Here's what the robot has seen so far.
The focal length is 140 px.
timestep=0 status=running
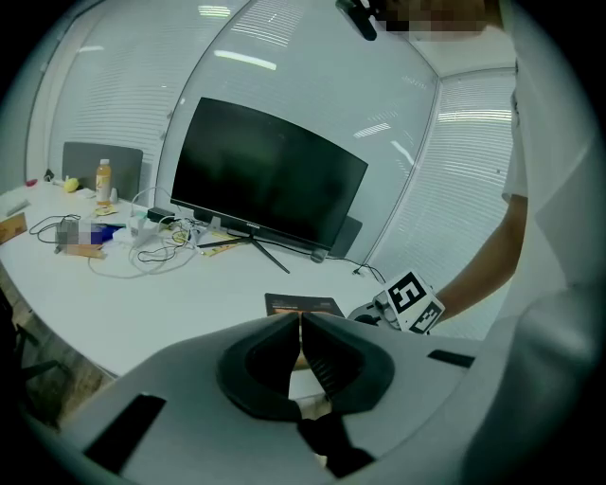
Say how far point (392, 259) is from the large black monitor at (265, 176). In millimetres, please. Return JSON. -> {"result_mm": 807}
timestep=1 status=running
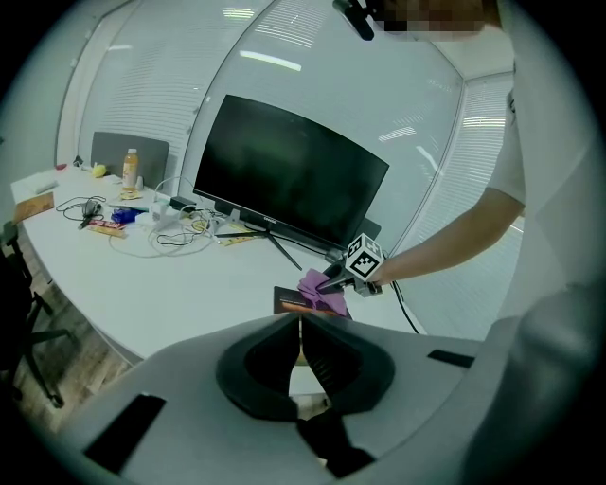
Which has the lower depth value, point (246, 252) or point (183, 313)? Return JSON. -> {"result": "point (183, 313)"}
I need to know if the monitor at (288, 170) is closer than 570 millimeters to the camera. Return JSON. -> {"result": true}
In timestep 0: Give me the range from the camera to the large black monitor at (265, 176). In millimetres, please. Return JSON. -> {"result_mm": 413}
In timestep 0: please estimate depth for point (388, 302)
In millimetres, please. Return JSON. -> {"result_mm": 203}
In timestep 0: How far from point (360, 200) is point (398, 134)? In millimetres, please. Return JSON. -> {"result_mm": 457}
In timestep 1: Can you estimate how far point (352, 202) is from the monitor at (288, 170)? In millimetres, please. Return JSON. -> {"result_mm": 241}
